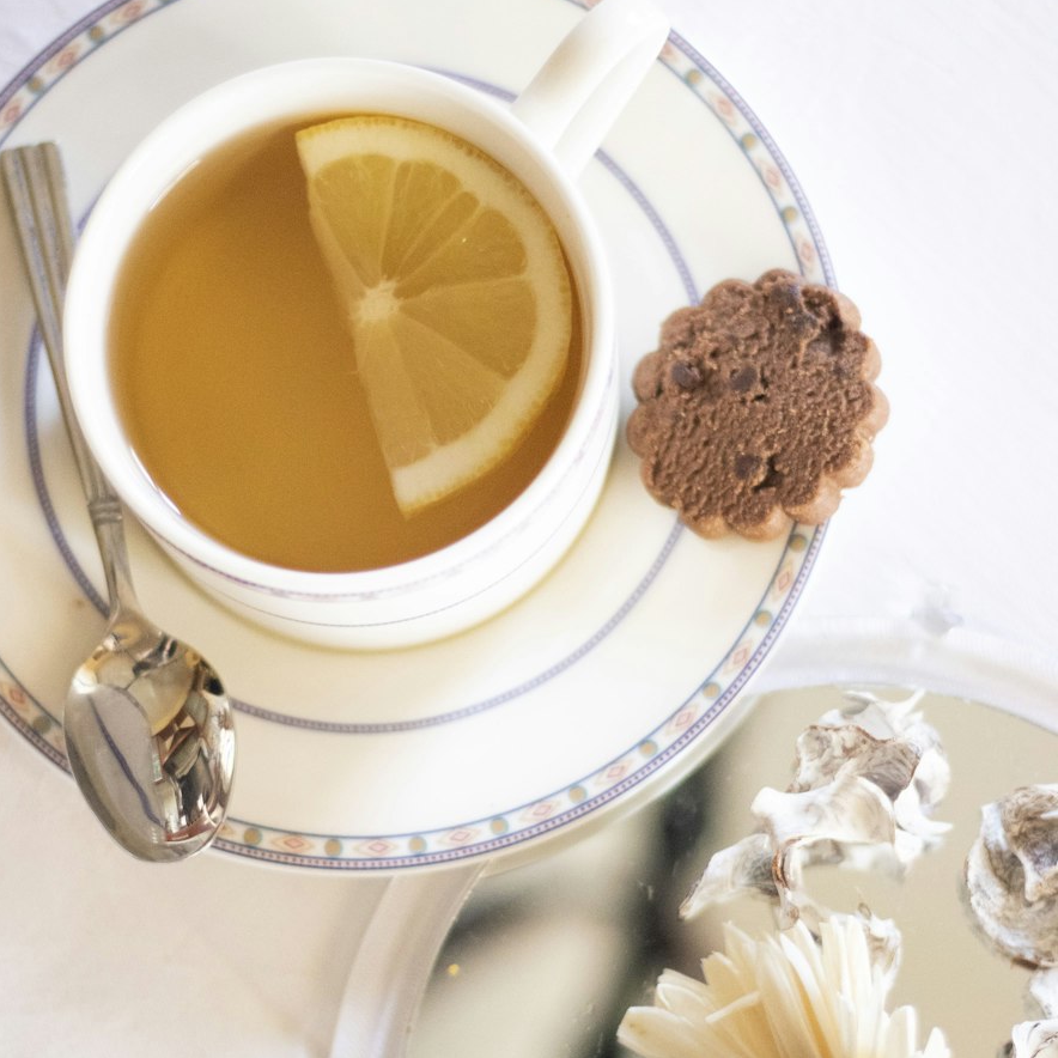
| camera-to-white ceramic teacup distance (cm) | 32.5 |
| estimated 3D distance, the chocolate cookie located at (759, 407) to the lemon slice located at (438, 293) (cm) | 5.6 |
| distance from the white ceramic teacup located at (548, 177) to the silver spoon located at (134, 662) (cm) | 10.0 |
